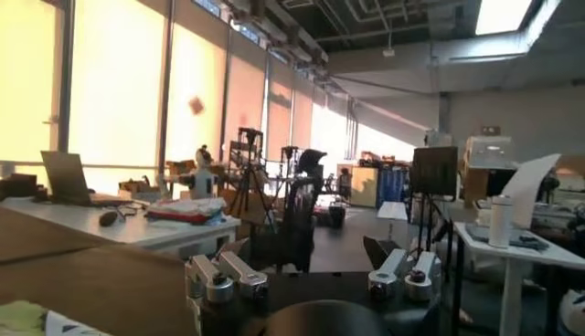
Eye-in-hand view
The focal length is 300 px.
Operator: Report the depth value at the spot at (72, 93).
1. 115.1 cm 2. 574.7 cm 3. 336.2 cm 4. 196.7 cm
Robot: 3. 336.2 cm
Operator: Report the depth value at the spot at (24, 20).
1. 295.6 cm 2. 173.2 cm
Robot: 1. 295.6 cm
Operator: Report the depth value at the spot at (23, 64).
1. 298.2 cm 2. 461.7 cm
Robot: 1. 298.2 cm
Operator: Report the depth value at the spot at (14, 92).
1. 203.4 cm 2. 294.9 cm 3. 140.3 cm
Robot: 2. 294.9 cm
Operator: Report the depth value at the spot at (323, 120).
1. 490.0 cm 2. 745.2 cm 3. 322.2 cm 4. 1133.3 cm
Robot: 2. 745.2 cm
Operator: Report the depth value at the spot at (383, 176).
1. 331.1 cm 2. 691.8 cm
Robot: 2. 691.8 cm
